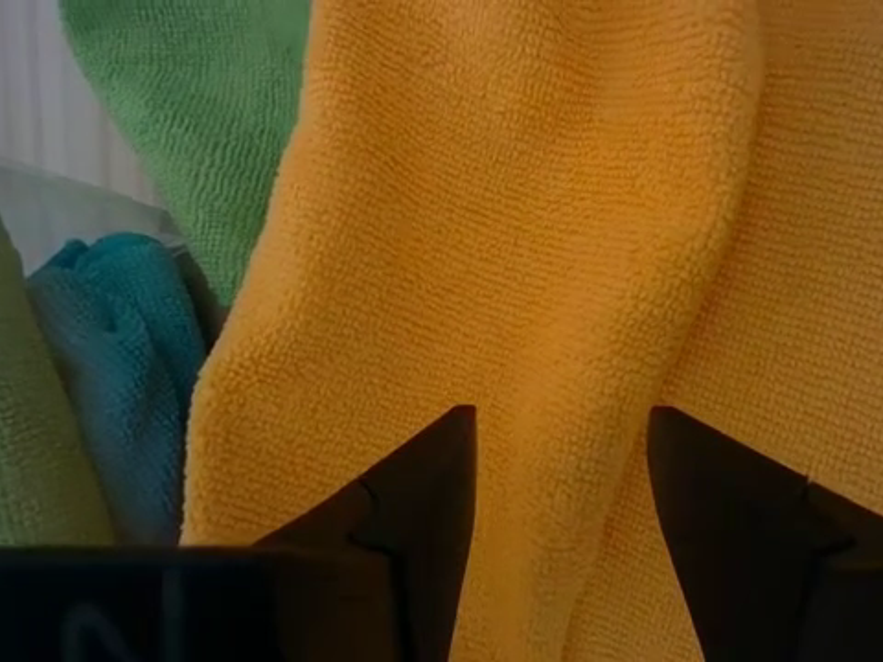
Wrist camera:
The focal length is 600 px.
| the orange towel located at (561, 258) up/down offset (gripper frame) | Up 0.030 m. |
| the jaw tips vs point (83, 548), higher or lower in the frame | Higher. |
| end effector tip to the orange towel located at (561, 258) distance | 0.035 m. |
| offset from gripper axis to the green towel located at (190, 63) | Left 0.093 m, then up 0.069 m. |
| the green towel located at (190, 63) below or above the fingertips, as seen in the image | Above. |
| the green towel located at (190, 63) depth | 0.148 m. |
